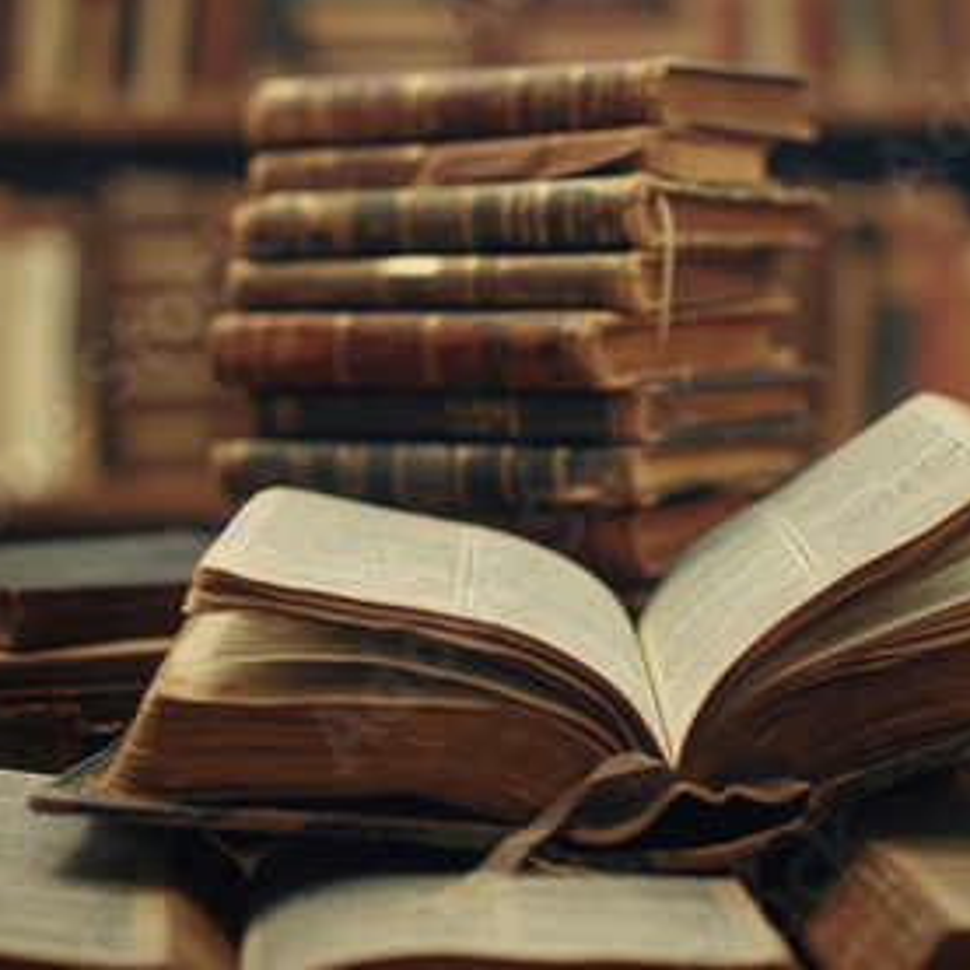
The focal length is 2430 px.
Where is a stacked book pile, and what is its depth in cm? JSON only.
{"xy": [523, 299], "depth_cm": 82.1}
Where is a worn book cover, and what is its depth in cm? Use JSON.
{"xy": [639, 702], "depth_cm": 66.9}
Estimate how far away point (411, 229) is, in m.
0.844
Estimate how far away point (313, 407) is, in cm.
86.5
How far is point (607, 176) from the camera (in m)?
0.829
